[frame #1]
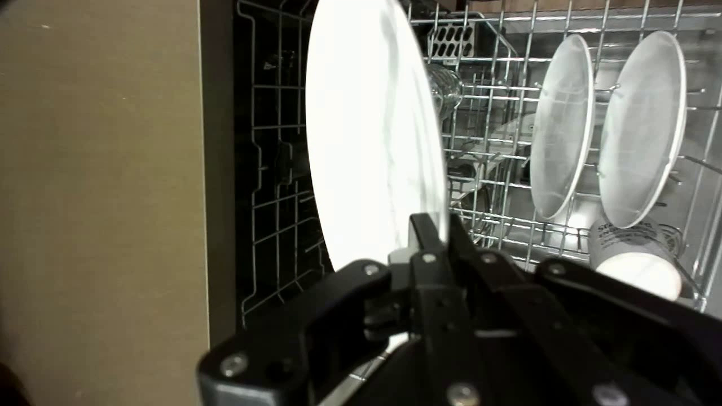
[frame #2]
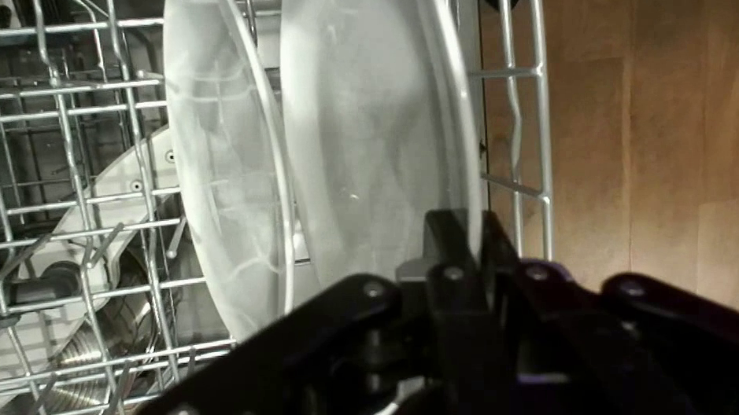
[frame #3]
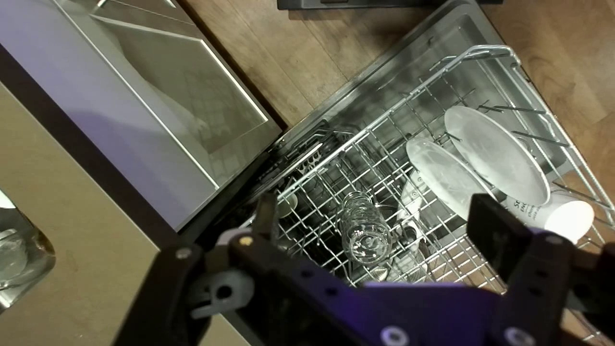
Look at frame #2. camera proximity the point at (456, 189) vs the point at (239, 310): The point at (456, 189)
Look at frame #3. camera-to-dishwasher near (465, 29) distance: 36.0 inches
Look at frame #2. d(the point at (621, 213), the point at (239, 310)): 38.5 inches
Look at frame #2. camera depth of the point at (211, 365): 3.8 inches
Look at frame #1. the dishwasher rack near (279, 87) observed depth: 24.0 inches
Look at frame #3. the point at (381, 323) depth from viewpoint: 2.8 inches
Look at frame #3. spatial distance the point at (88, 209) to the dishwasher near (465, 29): 36.9 inches
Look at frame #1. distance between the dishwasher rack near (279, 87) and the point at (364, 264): 21.1 inches
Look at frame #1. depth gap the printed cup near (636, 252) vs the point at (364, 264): 12.4 inches
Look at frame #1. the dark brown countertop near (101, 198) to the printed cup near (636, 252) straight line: 23.7 inches
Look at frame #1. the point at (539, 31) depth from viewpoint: 21.6 inches
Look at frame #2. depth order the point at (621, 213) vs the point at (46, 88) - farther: The point at (621, 213)
